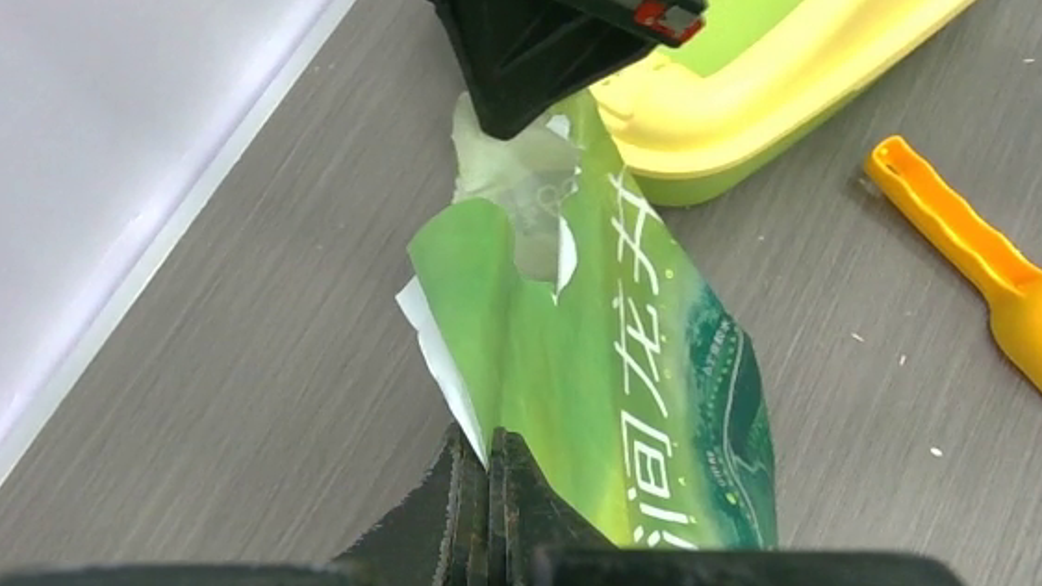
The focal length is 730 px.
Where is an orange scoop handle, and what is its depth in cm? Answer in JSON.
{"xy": [935, 208], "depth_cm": 41.6}
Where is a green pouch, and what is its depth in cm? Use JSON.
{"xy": [571, 329], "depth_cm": 20.1}
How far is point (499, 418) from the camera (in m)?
0.15
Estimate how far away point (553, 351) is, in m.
0.19
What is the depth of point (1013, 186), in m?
0.43
